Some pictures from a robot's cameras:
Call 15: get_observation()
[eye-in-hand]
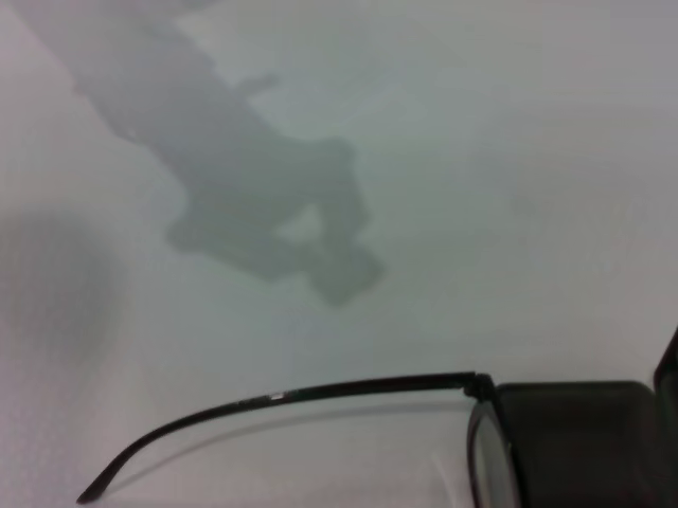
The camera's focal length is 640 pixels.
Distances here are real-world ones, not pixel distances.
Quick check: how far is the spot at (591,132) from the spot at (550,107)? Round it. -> 3 cm
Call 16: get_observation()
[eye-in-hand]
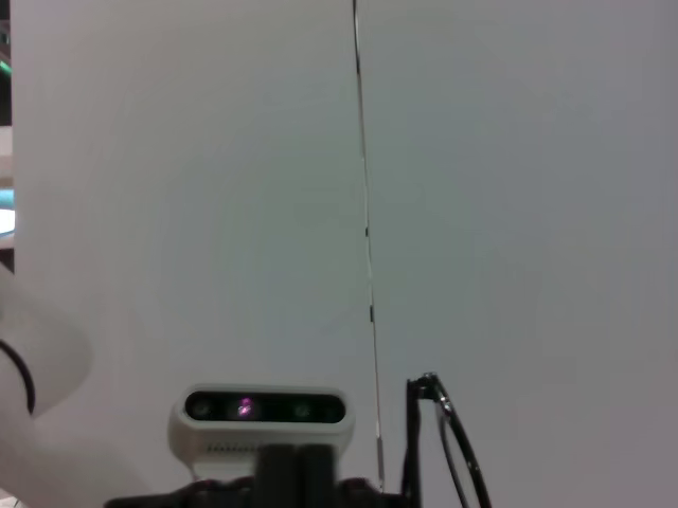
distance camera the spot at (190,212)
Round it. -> 74 cm
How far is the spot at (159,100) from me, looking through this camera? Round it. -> 74 cm
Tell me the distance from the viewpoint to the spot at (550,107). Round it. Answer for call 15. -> 37 cm
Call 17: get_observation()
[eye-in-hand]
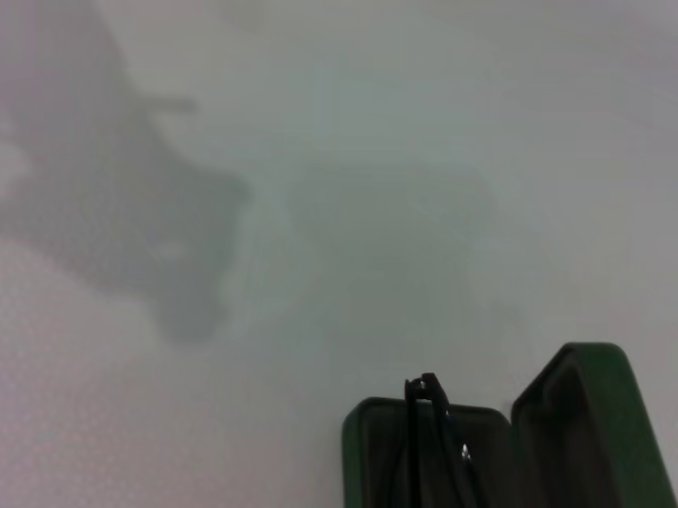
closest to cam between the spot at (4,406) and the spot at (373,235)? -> The spot at (4,406)
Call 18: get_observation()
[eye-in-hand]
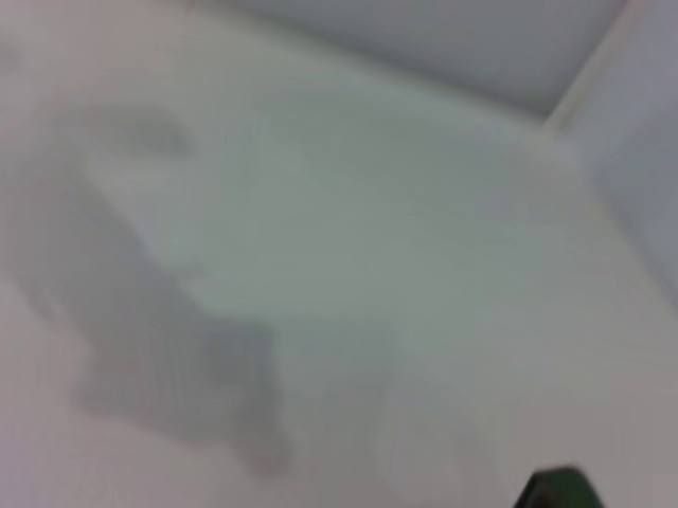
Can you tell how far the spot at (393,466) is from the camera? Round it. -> 30 cm
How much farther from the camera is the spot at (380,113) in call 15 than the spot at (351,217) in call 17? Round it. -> 8 cm
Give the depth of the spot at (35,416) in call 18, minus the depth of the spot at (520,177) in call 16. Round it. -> -52 cm
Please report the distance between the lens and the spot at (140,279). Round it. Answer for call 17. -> 23 cm
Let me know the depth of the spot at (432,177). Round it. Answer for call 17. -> 31 cm
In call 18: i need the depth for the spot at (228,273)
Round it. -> 34 cm
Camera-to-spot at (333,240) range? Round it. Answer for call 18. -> 40 cm
